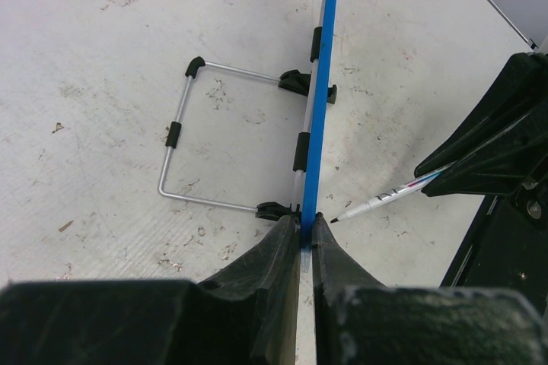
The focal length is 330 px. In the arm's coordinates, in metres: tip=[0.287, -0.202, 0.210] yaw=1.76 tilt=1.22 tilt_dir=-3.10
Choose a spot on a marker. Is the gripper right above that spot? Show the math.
Marker: at (417, 184)
Where the gripper would land: (236, 258)
Offset right in the picture ≈ 0.126 m
Offset up in the picture ≈ 0.056 m
Picture right, in the arm's axes = (cos(yaw), sin(yaw)) = (cos(1.76), sin(1.76)) = (-0.188, 0.982)
Picture up, in the arm's axes = (-sin(yaw), cos(yaw)) = (-0.982, -0.188)
Move = offset right × picture right + offset up × picture up = 0.126 × (-0.188, 0.982) + 0.056 × (-0.982, -0.188) = (-0.079, 0.113) m
Target = tip + move = (0.287, -0.202) + (-0.079, 0.113) = (0.208, -0.089) m
Length of the move = √((-0.079)² + 0.113²) = 0.138 m
Lined up (within 0.02 m)? 0.138 ≥ 0.02, so no
